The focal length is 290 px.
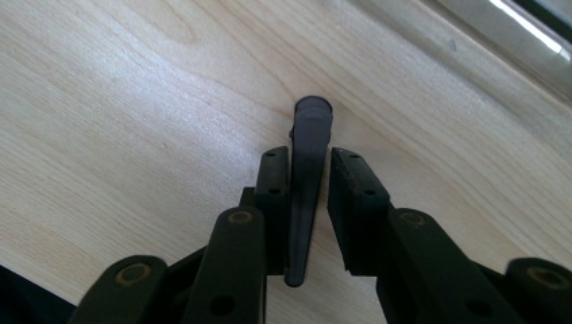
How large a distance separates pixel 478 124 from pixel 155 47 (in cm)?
11.8

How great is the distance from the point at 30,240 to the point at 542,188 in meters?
0.21

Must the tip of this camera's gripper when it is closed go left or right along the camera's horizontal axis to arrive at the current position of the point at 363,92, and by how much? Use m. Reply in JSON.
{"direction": "right", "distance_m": 0.019}

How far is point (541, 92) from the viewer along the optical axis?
0.10m

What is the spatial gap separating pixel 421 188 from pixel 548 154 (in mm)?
45

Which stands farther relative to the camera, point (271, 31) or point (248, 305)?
point (271, 31)

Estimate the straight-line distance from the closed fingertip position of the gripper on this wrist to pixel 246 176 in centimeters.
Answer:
2.4

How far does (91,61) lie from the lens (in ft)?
0.35

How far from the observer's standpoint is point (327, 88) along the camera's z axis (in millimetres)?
104

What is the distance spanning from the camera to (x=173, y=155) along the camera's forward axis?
114 mm

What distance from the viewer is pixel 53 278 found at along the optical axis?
0.437ft

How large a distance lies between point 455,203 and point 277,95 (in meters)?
0.08

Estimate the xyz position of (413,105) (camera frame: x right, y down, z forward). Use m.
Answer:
(0.045, -0.020, 0.104)

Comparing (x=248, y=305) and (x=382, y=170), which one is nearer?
(x=248, y=305)

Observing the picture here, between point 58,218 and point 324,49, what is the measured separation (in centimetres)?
12.9

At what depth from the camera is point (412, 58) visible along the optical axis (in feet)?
0.33

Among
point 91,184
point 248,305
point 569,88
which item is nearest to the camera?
point 248,305

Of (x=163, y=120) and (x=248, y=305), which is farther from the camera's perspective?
(x=163, y=120)

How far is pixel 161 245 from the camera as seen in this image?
125mm

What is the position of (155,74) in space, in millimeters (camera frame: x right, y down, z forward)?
(-47, -31, 106)

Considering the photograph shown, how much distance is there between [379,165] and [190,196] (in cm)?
7.5

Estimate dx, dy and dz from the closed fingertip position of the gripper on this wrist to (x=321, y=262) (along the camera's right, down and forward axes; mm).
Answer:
(6, 36, 11)

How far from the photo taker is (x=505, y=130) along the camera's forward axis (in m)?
0.10

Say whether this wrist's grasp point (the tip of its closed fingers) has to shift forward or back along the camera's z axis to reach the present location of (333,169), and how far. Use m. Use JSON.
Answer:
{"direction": "back", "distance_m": 0.023}

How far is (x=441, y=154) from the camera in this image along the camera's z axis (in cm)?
10.8

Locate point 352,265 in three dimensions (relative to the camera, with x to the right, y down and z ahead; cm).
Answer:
(1.8, 2.7, 7.8)

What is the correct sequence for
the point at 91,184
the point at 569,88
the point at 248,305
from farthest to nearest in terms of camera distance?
1. the point at 91,184
2. the point at 569,88
3. the point at 248,305
